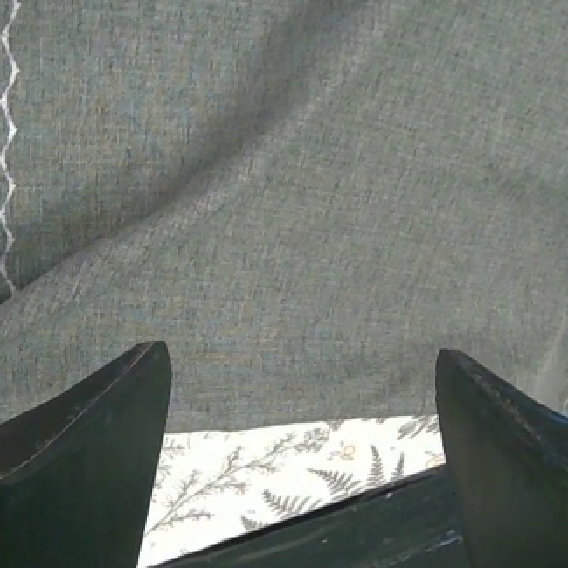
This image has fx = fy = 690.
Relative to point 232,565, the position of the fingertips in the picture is higher.
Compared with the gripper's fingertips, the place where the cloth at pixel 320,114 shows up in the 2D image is higher.
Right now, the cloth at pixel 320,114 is 19 centimeters from the gripper tips.
